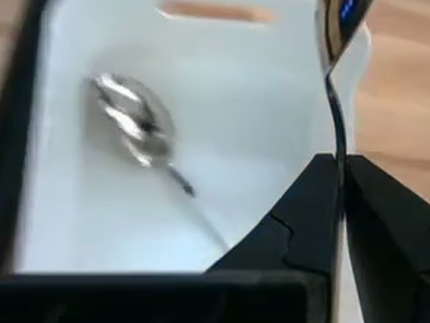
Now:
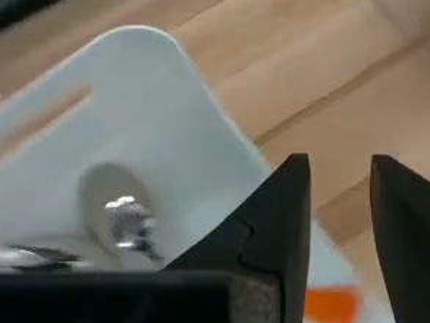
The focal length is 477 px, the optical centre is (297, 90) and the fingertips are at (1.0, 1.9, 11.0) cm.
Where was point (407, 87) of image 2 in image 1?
out of view
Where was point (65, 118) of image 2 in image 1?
[234, 25]
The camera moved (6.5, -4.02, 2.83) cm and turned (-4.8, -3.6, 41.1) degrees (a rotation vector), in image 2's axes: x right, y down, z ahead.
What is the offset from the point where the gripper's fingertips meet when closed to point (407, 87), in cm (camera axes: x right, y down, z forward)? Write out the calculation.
Same point in image 1: out of view, so can't triangulate
Depth ≈ 26.9 cm
Right of the camera = (x - centre x) × depth / focal length = (407 - 297) × 26.9 / 477 = 6.2 cm
Down from the camera = (y - centre y) × depth / focal length = (87 - 90) × 26.9 / 477 = -0.2 cm
Offset = (right, down, depth) - fingertips = (6.2, -0.2, 26.9) - (1.0, 1.9, 11.0) = (5.2, -2.1, 15.9) cm
If I closed now, would that point be between the fingertips? no
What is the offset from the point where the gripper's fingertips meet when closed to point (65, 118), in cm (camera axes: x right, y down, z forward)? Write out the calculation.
Same point in image 1: (234, 25)
Lens distortion: small
Without the rotation = (234, 25) rotated by (4.8, 3.6, -41.1) degrees = (220, 35)
Shift in x = 220 - 65 = 155 px
Pixels from centre = 220 - 297 = -77 px
Depth = (focal length × move right - pixels from centre × move ahead) / shift = (477 × 6.5 - (-77) × 2.83) / 155 = (3100.5 - (-217.91)) / 155 = 3318.41 / 155 = 21.4 cm
Right of the camera = (x - centre x) × depth / focal length = (65 - 297) × 21.4 / 477 = -10.4 cm
Down from the camera = (y - centre y) × depth / focal length = (118 - 90) × 21.4 / 477 = 1.3 cm
Offset = (right, down, depth) - fingertips = (-10.4, 1.3, 21.4) - (1.0, 1.9, 11.0) = (-11.4, -0.6, 10.4) cm
If I closed now, would that point be between the fingertips? no
